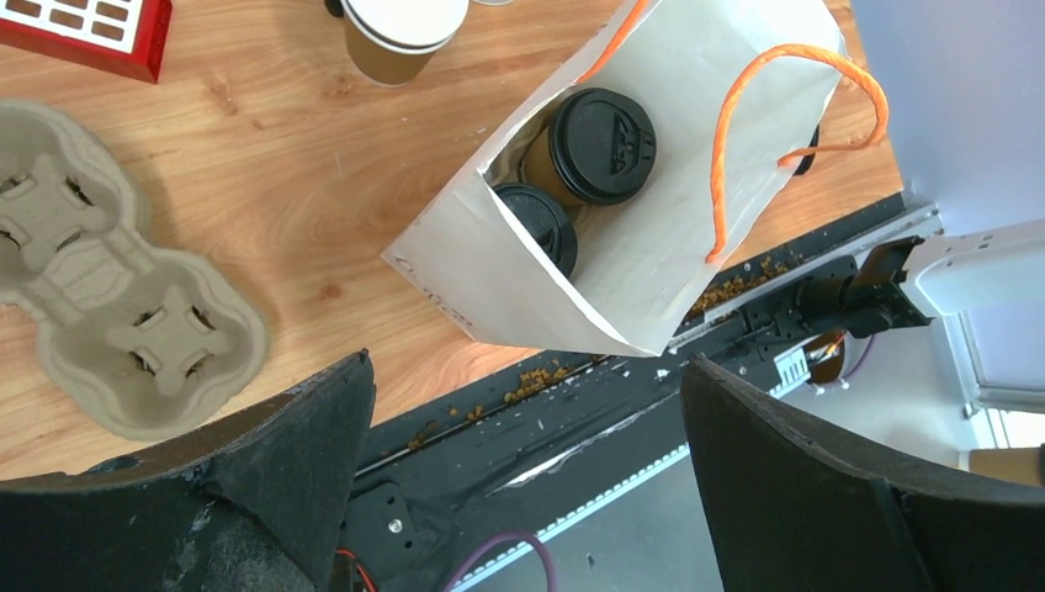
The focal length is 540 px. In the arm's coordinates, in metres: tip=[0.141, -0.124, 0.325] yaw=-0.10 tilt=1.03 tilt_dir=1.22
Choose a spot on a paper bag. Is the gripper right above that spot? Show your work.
Paper bag: at (466, 253)
Where the gripper would land: (380, 353)
Offset right in the image ≈ 0.019 m
Offset up in the image ≈ 0.054 m
Image right, in the arm's axes = (cos(yaw), sin(yaw)) = (cos(-0.10), sin(-0.10)) = (0.995, -0.100)
Image up, in the arm's axes = (-sin(yaw), cos(yaw)) = (0.100, 0.995)
Move = offset right · image right + offset up · image up = 0.019 · (0.995, -0.100) + 0.054 · (0.100, 0.995) = (0.024, 0.052) m
Target = tip + move = (0.141, -0.124) + (0.024, 0.052) = (0.165, -0.072) m
Distance to move = √(0.024² + 0.052²) = 0.057 m
Lined up (within 0.02 m)? 0.057 ≥ 0.02, so no
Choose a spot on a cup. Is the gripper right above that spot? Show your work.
Cup: at (589, 157)
Where the gripper would land: (380, 353)
Offset right in the image ≈ 0.130 m
Offset up in the image ≈ 0.147 m
Image right, in the arm's axes = (cos(yaw), sin(yaw)) = (cos(-0.10), sin(-0.10)) = (0.995, -0.100)
Image up, in the arm's axes = (-sin(yaw), cos(yaw)) = (0.100, 0.995)
Move = offset right · image right + offset up · image up = 0.130 · (0.995, -0.100) + 0.147 · (0.100, 0.995) = (0.144, 0.133) m
Target = tip + move = (0.141, -0.124) + (0.144, 0.133) = (0.285, 0.009) m
Distance to move = √(0.144² + 0.133²) = 0.196 m
Lined up (within 0.02 m)? 0.196 ≥ 0.02, so no
